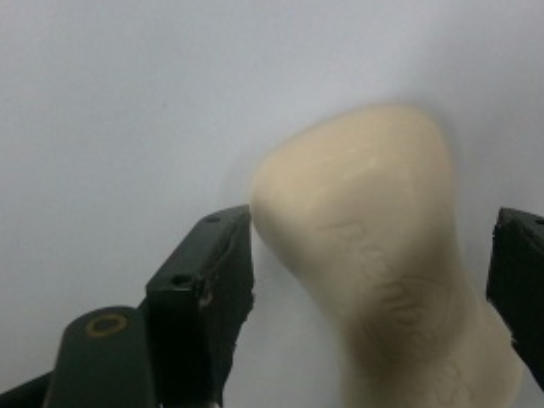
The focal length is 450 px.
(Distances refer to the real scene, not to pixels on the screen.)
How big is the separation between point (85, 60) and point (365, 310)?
9.9cm

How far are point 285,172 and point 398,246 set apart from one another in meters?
0.03

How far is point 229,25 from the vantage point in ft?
0.40

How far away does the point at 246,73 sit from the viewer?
12.3cm

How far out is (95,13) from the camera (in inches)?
4.92

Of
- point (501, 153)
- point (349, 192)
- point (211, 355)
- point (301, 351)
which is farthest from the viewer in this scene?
point (301, 351)

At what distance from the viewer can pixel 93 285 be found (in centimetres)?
14.3

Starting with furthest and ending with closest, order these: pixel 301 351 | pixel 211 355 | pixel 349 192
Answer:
pixel 301 351 → pixel 349 192 → pixel 211 355

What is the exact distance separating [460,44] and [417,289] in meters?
0.07

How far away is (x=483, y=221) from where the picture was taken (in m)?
0.12

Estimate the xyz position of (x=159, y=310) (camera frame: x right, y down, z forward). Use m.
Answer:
(-0.017, 0.016, 0.070)

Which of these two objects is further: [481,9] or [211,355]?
[481,9]

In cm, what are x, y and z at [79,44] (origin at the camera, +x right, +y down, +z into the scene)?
(-5.1, -4.2, 12.7)

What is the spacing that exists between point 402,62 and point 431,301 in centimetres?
6.3

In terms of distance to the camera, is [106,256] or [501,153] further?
[106,256]

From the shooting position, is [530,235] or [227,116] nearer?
[530,235]

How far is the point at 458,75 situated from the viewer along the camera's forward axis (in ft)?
0.38

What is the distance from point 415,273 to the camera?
0.10m

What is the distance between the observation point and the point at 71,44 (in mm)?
127

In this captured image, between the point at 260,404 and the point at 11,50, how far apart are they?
12.6 cm

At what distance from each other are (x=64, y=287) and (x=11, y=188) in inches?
1.29

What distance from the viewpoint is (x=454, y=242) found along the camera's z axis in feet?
0.34

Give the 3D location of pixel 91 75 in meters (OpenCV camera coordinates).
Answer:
(-0.048, -0.035, 0.129)
